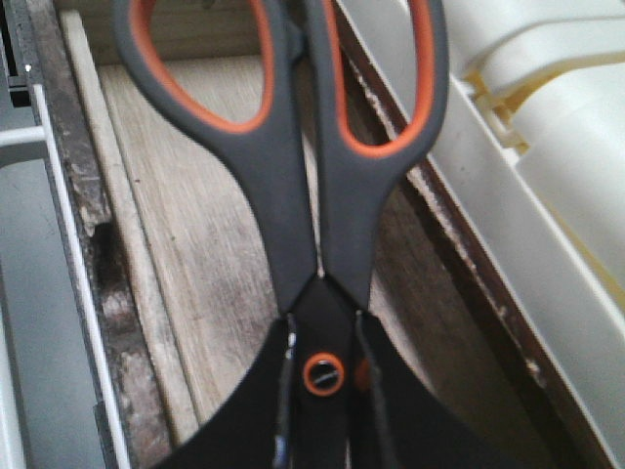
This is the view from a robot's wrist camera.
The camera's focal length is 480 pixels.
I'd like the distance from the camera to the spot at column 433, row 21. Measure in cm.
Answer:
11.9 centimetres
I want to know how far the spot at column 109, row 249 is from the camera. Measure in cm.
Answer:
15.5 centimetres
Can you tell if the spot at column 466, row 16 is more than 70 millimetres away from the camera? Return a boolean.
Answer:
True
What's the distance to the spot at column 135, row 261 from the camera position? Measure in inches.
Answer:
6.6 inches
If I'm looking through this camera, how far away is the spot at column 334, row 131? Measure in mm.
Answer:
118 millimetres
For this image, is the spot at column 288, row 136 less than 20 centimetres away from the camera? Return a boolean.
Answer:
True
